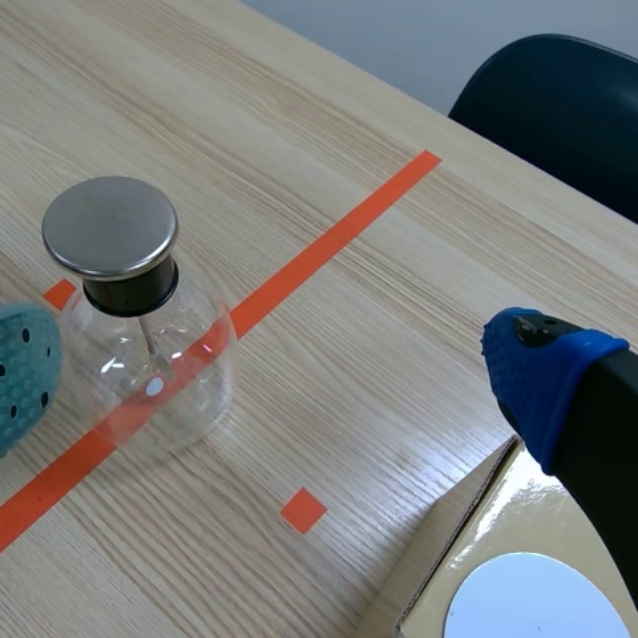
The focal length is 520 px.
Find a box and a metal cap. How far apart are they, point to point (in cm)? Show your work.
Box: at (508, 508), depth ≈ 20.6 cm
Metal cap: at (109, 229), depth ≈ 19.5 cm
Gap in the image plane ≈ 18.9 cm
Depth gap = 20.6 - 19.5 = 1.1 cm
Straight-line distance = √(gap in the image plane² + depth gap²) = √(18.9² + 1.1²) = 18.9 cm
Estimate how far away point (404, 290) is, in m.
0.395
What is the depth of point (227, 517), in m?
0.289
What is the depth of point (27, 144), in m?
0.430
